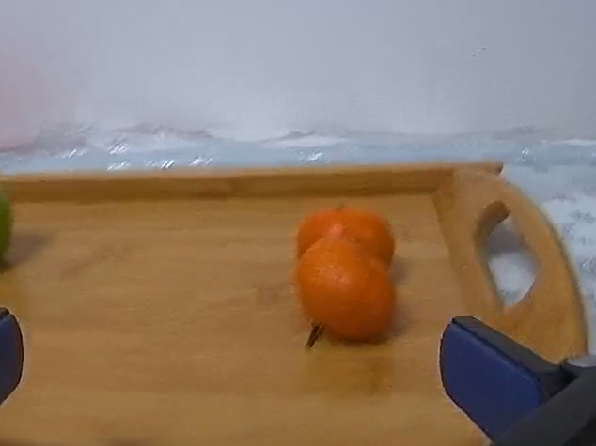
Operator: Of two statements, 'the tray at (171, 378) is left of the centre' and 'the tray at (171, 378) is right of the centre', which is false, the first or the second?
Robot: The second
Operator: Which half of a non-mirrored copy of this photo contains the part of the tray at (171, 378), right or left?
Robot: Left
